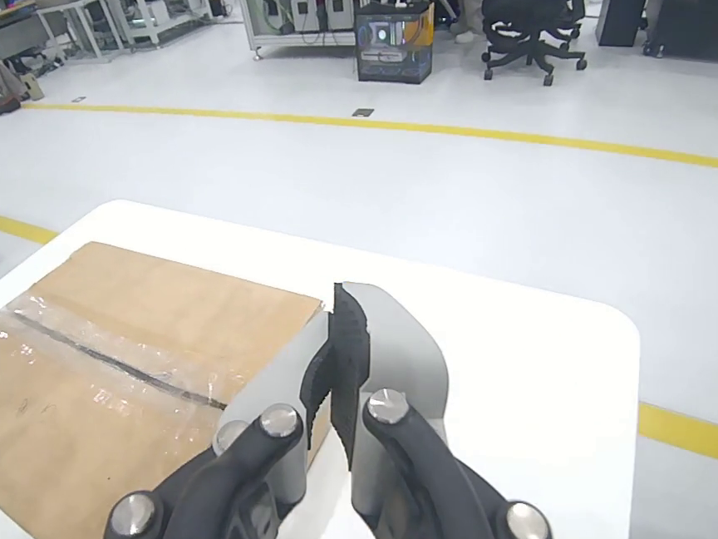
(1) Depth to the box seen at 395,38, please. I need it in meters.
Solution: 2.58 meters.
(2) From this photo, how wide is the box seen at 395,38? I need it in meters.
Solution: 0.51 meters.
